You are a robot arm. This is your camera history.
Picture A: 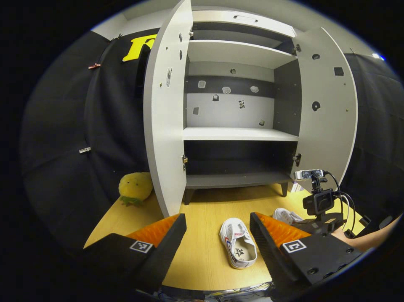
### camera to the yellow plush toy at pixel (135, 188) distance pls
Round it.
It's roughly 55 centimeters from the lens.

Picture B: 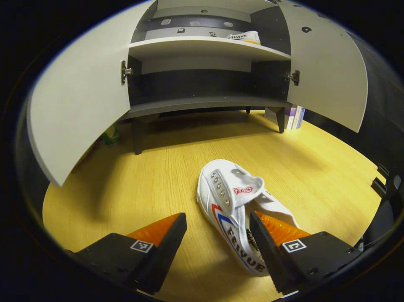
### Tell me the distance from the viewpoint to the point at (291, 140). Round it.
The point at (291, 140) sits about 36 centimeters away.

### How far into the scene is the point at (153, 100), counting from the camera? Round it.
35 centimeters or so.

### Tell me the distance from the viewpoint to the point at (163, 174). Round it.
Roughly 26 centimeters from the viewpoint.

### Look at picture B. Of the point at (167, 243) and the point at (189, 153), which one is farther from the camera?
Looks like the point at (189, 153).

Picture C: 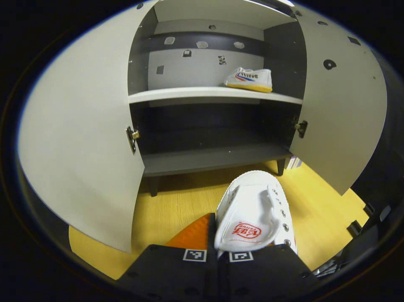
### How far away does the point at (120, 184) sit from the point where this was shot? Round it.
Approximately 18 centimeters.

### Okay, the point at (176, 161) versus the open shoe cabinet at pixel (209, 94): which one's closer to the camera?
The open shoe cabinet at pixel (209, 94), I think.

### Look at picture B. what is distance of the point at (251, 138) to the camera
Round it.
Estimated at 38 centimeters.

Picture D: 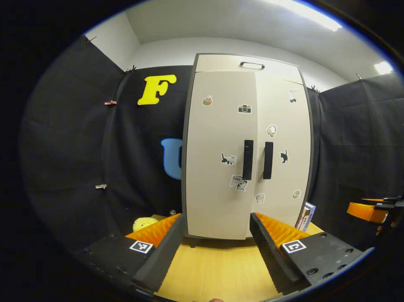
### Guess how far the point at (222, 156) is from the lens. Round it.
I'd say 44 centimeters.

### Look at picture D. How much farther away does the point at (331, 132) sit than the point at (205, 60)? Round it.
Depth difference is 22 centimeters.

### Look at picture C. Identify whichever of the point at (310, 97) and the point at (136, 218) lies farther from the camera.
The point at (136, 218) is the more distant one.

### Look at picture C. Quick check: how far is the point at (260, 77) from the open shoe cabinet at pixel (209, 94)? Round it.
Somewhere around 16 centimeters.

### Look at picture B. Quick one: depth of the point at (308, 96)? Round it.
Its depth is about 25 centimeters.

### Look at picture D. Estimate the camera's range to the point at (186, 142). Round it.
Roughly 47 centimeters.

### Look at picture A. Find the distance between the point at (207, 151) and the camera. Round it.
The point at (207, 151) sits about 74 centimeters away.

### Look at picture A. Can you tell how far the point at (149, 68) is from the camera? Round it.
Estimated at 16 centimeters.

